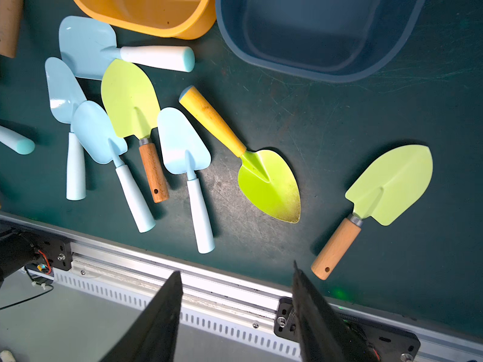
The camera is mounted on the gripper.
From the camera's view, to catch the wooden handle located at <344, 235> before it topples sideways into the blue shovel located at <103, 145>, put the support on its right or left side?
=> left
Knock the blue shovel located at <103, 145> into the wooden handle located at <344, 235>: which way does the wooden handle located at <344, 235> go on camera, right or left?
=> right
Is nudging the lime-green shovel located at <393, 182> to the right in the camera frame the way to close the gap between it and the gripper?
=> no
